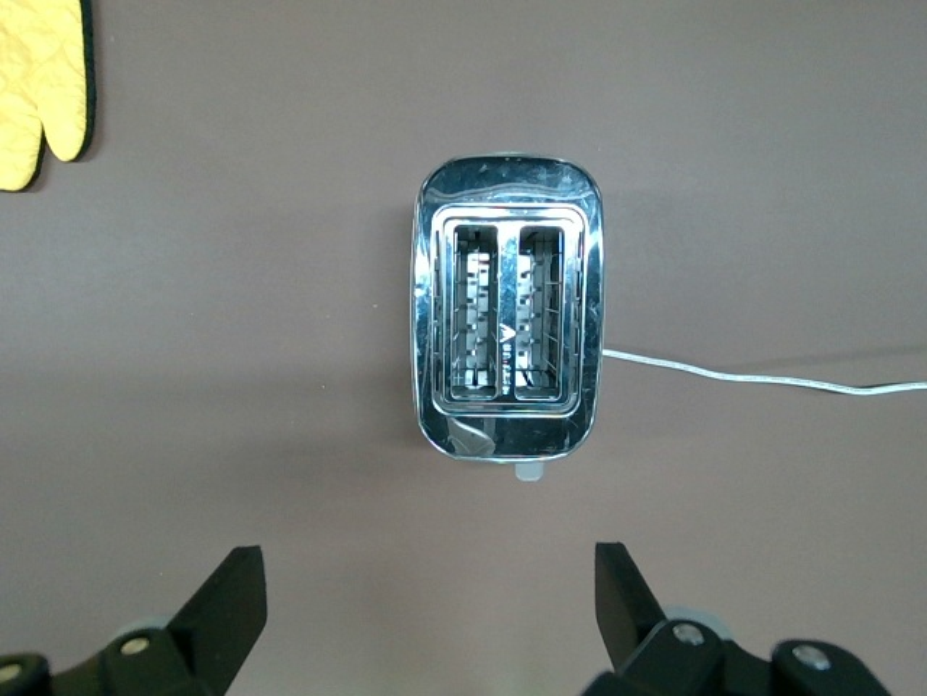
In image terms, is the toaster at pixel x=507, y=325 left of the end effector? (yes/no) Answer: No.
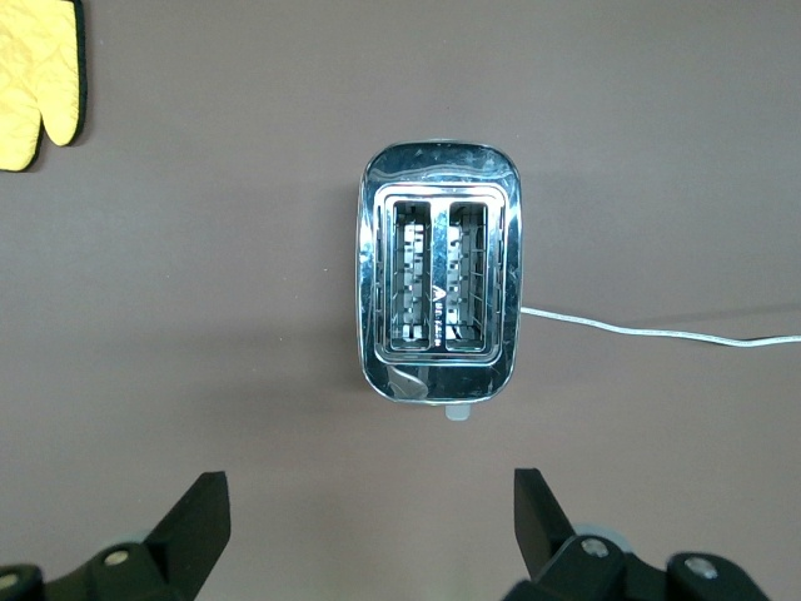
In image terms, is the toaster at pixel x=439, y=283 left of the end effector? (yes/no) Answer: No.
